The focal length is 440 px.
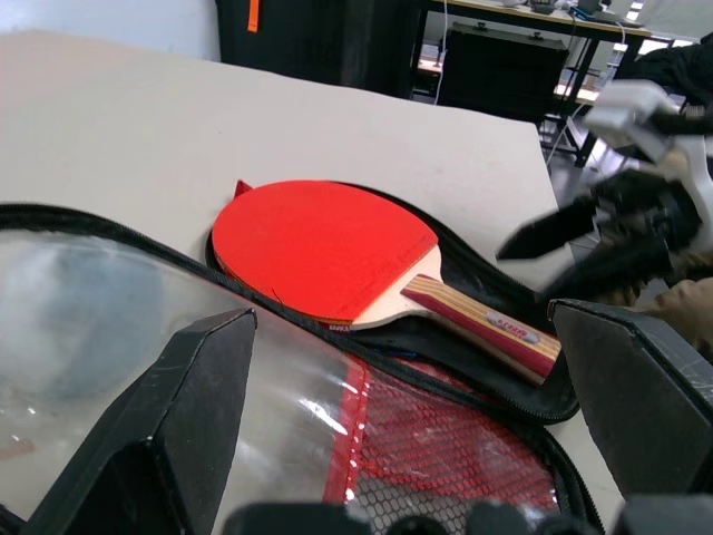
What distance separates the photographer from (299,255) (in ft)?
0.941

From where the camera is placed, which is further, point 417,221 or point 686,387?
point 417,221

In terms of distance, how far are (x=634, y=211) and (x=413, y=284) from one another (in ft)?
0.448

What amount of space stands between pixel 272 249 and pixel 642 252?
21.9 centimetres

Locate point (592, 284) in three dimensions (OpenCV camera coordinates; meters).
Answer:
(0.133, 0.007, 0.242)

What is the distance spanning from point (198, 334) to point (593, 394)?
78mm

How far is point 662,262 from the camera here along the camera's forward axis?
23.2 centimetres

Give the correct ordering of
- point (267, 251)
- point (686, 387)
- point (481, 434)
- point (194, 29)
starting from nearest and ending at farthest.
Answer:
point (686, 387), point (481, 434), point (267, 251), point (194, 29)

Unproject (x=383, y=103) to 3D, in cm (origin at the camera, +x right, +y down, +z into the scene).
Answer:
(3.6, -23.3, 59.2)

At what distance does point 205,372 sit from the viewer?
0.241ft

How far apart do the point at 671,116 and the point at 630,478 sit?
0.760 ft

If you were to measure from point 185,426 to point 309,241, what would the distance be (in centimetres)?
23.9

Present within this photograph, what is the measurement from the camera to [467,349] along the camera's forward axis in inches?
9.90

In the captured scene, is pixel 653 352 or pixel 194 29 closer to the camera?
pixel 653 352

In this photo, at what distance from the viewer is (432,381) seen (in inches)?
8.81

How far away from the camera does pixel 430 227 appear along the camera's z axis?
33.9 cm

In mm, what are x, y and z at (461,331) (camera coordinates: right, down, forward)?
(61, 35, 253)

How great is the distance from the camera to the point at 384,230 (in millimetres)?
321

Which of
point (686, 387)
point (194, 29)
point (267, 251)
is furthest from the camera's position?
point (194, 29)

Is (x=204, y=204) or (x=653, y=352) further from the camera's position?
(x=204, y=204)

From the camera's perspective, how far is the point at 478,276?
308 mm

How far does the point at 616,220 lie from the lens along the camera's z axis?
259 millimetres

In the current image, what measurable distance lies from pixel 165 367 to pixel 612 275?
0.239 metres
